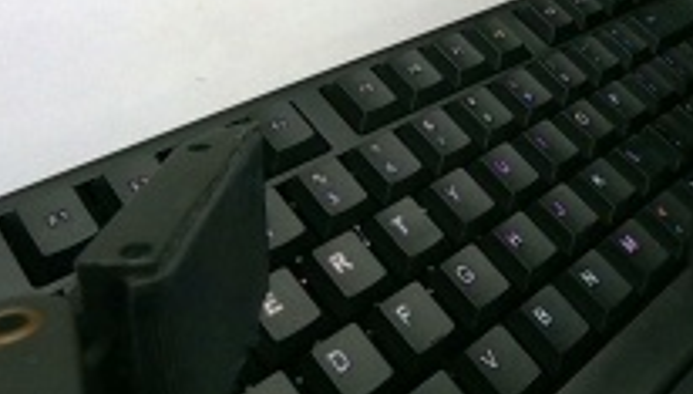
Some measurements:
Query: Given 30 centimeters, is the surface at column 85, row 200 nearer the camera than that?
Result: Yes.
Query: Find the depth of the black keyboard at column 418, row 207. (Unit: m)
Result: 0.181 meters.
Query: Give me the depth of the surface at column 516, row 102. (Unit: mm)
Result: 214 millimeters.
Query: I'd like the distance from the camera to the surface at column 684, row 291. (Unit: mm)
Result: 186 millimeters.
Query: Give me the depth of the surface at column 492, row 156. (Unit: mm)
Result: 198 millimeters.
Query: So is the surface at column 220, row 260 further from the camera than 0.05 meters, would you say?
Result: Yes.
